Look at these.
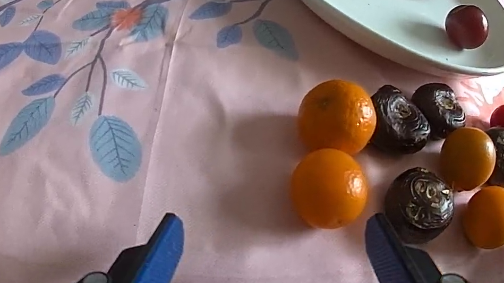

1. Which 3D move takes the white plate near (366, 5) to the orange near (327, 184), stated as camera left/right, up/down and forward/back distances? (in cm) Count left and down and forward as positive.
5.5, 13.0, -11.6
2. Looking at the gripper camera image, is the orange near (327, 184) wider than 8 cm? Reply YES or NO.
NO
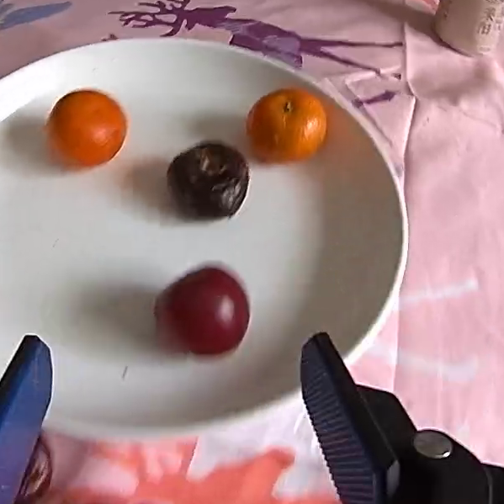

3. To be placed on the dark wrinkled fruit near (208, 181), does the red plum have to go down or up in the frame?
up
